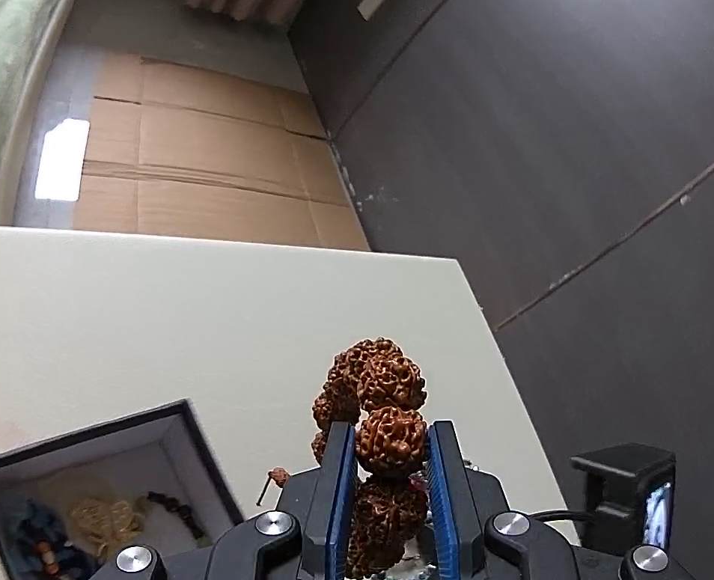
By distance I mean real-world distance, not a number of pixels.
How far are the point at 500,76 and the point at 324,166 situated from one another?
0.554m

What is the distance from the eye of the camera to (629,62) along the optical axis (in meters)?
0.616

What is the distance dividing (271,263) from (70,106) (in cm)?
90.1

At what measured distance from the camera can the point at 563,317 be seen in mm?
725

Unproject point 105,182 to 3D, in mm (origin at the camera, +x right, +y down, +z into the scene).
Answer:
(-510, -223, 818)

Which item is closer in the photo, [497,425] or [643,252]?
[497,425]

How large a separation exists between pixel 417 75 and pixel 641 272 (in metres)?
0.711

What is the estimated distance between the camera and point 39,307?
8.55 inches

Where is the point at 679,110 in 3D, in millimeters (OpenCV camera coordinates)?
(500, -294, 554)

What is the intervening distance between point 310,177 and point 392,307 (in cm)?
86.7

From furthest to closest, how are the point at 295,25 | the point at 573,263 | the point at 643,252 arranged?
the point at 295,25, the point at 573,263, the point at 643,252

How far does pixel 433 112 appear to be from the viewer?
98.4 centimetres

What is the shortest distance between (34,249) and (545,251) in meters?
0.747

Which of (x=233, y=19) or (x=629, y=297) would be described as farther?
(x=233, y=19)

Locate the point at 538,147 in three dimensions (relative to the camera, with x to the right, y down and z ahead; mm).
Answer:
(329, -267, 773)

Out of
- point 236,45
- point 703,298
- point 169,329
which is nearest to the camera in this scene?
point 169,329

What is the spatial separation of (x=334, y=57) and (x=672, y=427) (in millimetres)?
1333

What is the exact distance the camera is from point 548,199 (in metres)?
0.755

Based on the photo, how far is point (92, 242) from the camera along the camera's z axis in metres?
0.258

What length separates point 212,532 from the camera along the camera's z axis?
7.59 inches

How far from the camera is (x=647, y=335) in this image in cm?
60.4

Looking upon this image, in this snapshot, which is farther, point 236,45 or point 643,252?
point 236,45

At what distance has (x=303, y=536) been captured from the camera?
74 millimetres
